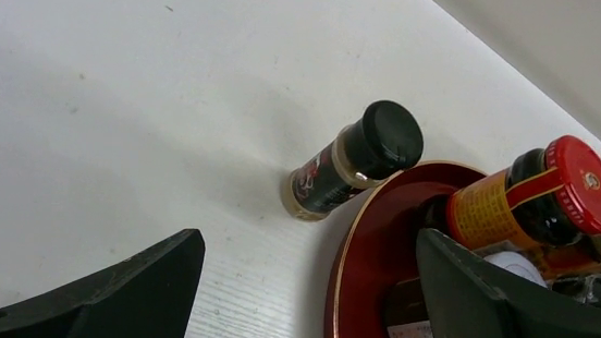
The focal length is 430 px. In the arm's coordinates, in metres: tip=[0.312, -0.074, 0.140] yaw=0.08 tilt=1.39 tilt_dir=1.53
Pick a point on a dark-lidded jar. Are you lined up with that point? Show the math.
Dark-lidded jar: at (379, 146)
Spot straight below the gripper: (194, 304)
Offset right in the image ≈ 0.055 m
Offset up in the image ≈ 0.069 m
Image right, in the arm's axes = (cos(yaw), sin(yaw)) = (cos(0.08), sin(0.08)) = (0.997, 0.080)
Image up, in the arm's axes = (-sin(yaw), cos(yaw)) = (-0.080, 0.997)
Move = offset right × image right + offset up × image up = 0.055 × (0.997, 0.080) + 0.069 × (-0.080, 0.997) = (0.049, 0.073) m
Target = tip + move = (0.312, -0.074) + (0.049, 0.073) = (0.361, -0.001) m
Length of the move = √(0.049² + 0.073²) = 0.088 m
Lined up (within 0.02 m)? 0.088 ≥ 0.02, so no
